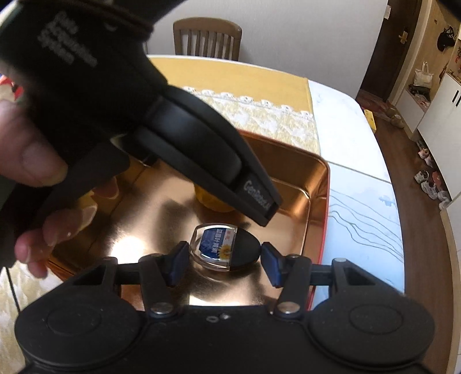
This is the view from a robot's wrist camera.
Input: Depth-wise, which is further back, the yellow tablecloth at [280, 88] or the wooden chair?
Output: the wooden chair
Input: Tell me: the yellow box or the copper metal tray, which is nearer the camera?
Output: the copper metal tray
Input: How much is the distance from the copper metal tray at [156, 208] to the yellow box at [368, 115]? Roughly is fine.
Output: 1578 mm
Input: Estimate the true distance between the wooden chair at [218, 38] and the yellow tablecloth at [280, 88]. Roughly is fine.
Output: 788 mm
